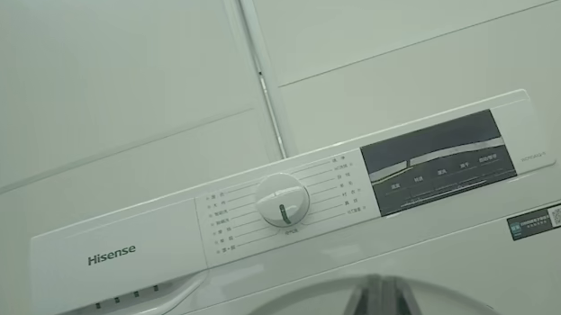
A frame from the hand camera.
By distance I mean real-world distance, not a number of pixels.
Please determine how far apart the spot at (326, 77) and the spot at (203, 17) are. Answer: 35.6 cm
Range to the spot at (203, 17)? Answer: 125.7 cm
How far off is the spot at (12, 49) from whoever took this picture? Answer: 137.6 cm
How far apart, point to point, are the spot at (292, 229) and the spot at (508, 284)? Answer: 22.2 cm
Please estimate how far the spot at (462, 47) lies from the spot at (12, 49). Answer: 117.8 cm
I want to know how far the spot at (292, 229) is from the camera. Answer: 44.3 cm
